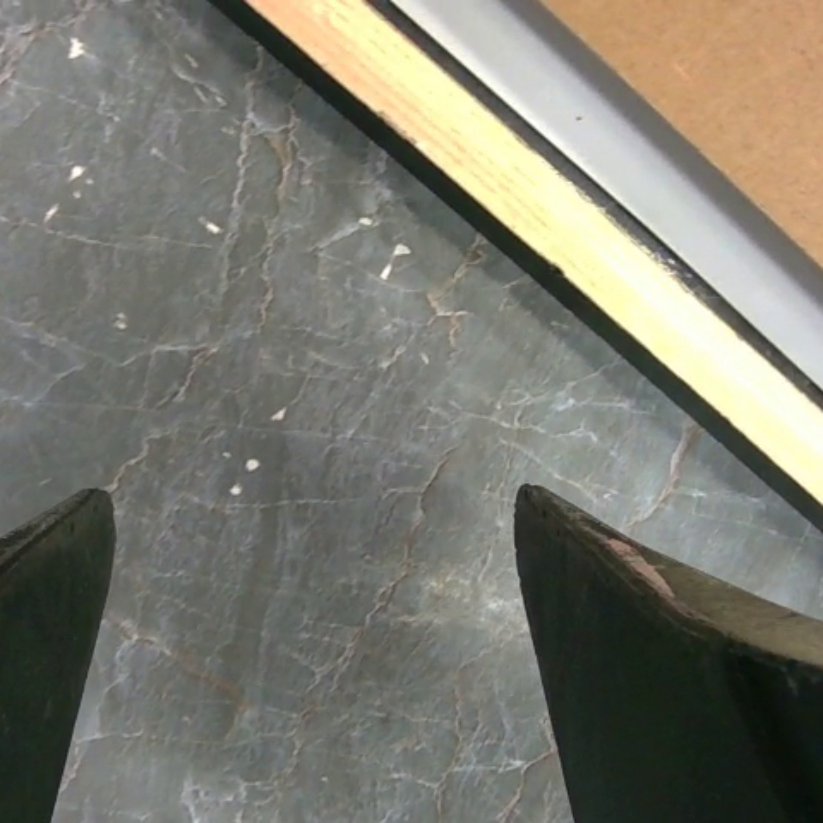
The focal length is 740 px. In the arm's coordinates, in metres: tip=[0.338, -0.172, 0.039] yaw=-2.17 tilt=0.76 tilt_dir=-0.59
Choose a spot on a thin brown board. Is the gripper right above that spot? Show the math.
Thin brown board: at (537, 223)
Spot straight below the gripper: (313, 477)
Error right in the image ≈ 0.047 m
Error up in the image ≈ 0.057 m
Image right, in the arm's axes = (cos(yaw), sin(yaw)) = (cos(-2.17), sin(-2.17)) = (-0.564, -0.826)
Image up, in the arm's axes = (-sin(yaw), cos(yaw)) = (0.826, -0.564)
Move = error right · image right + error up · image up = 0.047 · (-0.564, -0.826) + 0.057 · (0.826, -0.564) = (0.021, -0.071) m
Goal = tip + move = (0.338, -0.172) + (0.021, -0.071) = (0.359, -0.243) m
Length of the move = √(0.021² + (-0.071)²) = 0.074 m
Lined up (within 0.02 m)? 0.074 ≥ 0.02, so no
